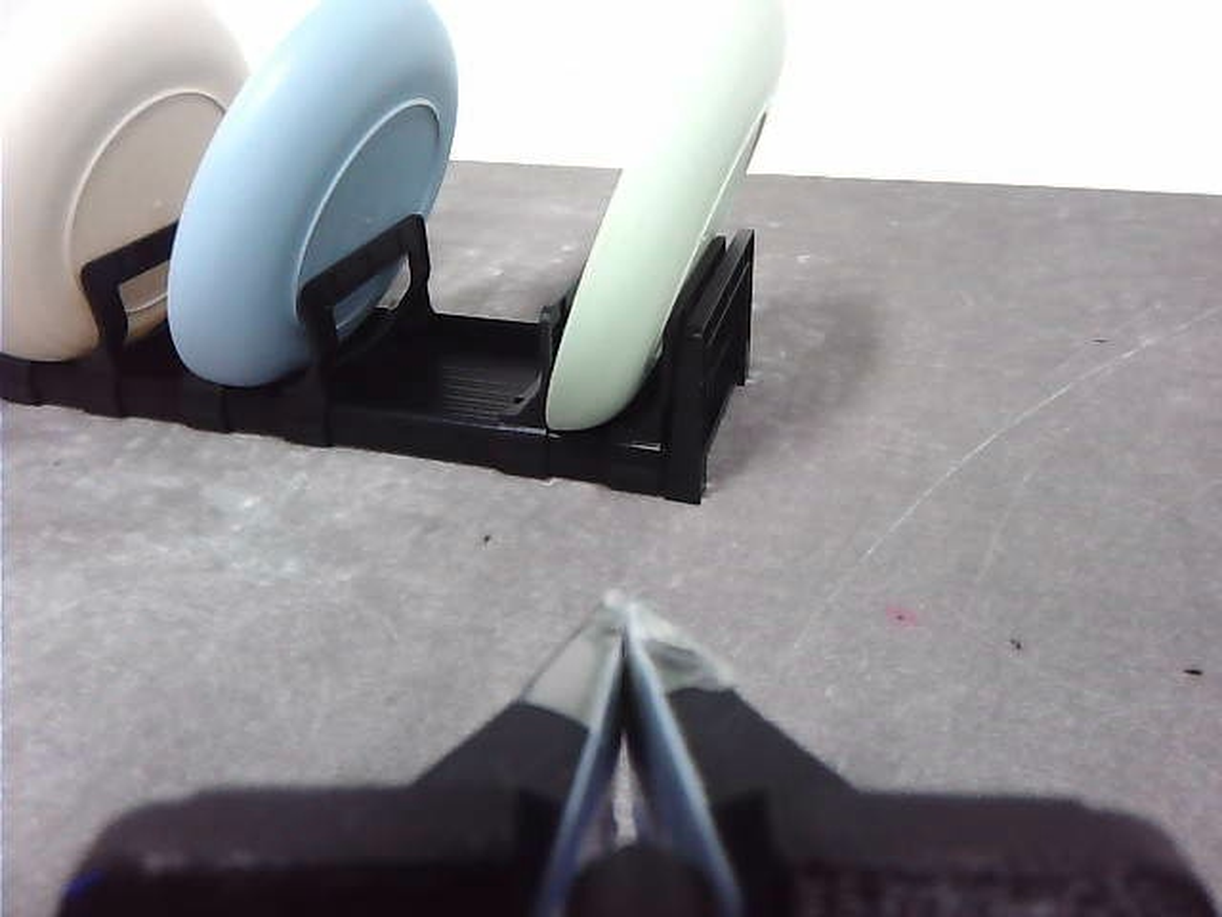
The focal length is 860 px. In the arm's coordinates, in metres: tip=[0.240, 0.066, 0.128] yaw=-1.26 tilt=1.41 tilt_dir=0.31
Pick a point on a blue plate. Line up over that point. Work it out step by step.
Blue plate: at (329, 148)
Where the gripper would land: (621, 891)
Gap right in the picture ≈ -0.111 m
Gap up in the picture ≈ 0.239 m
Picture right, in the arm's axes = (cos(yaw), sin(yaw)) = (cos(-1.26), sin(-1.26)) = (0.306, -0.952)
Picture up, in the arm's axes = (-sin(yaw), cos(yaw)) = (0.952, 0.306)
Move = gap right * picture right + gap up * picture up = -0.111 * (0.306, -0.952) + 0.239 * (0.952, 0.306) = (0.194, 0.179) m
Goal = tip + move = (0.240, 0.066) + (0.194, 0.179) = (0.434, 0.245) m
Length of the move = sqrt(0.194^2 + 0.179^2) = 0.264 m
Lined up to begin with (within 0.02 m)? 0.264 >= 0.02, so no
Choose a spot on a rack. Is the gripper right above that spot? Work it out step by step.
Rack: at (426, 383)
Where the gripper would land: (621, 891)
Gap right in the picture ≈ -0.101 m
Gap up in the picture ≈ 0.302 m
Picture right, in the arm's axes = (cos(yaw), sin(yaw)) = (cos(-1.26), sin(-1.26)) = (0.306, -0.952)
Picture up, in the arm's axes = (-sin(yaw), cos(yaw)) = (0.952, 0.306)
Move = gap right * picture right + gap up * picture up = -0.101 * (0.306, -0.952) + 0.302 * (0.952, 0.306) = (0.257, 0.189) m
Goal = tip + move = (0.240, 0.066) + (0.257, 0.189) = (0.497, 0.255) m
Length of the move = sqrt(0.257^2 + 0.189^2) = 0.319 m
Lined up (within 0.02 m)? 0.319 >= 0.02, so no
